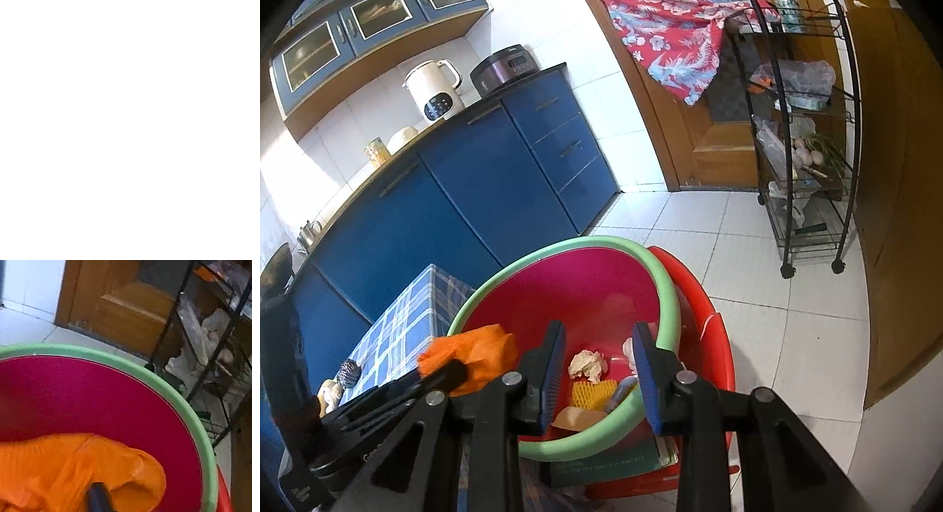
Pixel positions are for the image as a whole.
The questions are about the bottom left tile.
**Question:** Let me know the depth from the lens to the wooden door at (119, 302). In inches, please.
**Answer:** The camera is 47 in from the wooden door at (119, 302).

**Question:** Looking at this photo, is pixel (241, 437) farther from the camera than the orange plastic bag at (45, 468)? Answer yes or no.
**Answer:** Yes.

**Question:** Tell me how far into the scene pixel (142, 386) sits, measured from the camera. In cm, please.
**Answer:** 30 cm or so.

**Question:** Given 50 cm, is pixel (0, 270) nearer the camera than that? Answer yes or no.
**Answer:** No.

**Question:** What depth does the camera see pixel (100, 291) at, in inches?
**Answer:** Close to 46 in.

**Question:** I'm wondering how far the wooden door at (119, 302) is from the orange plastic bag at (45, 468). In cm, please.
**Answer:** Approximately 114 cm.

